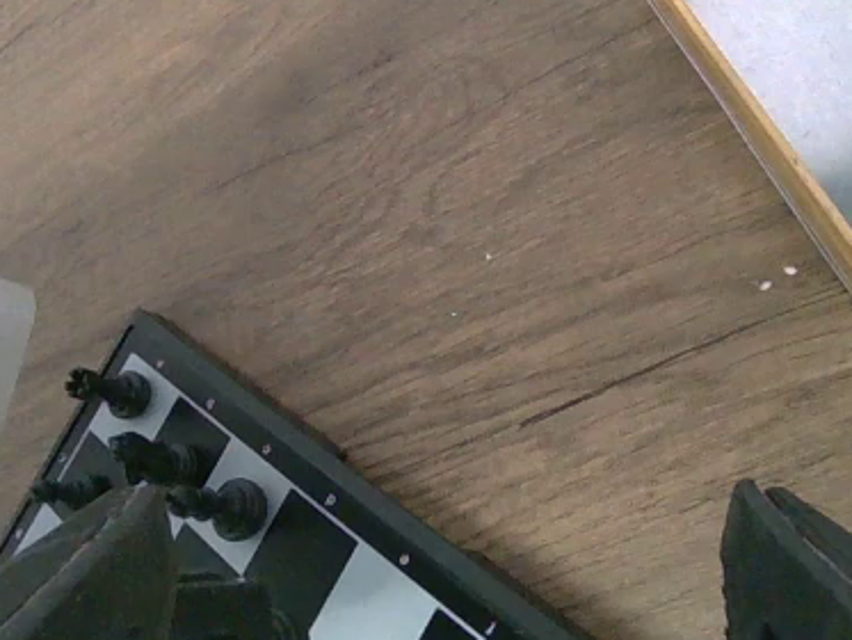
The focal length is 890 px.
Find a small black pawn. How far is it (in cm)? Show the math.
Pixel: (236, 508)
Edges: (185, 517), (267, 505)
Size in pixels = √((267 − 185)² + (517 − 505)²) = 83 px
Actual size ≈ 2.7 cm
Depth = focal length × actual size ÷ size in pixels = 890 × 2.7 ÷ 83 = 29.0 cm
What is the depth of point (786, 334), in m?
0.243
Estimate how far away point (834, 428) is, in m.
0.229
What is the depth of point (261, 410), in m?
0.300
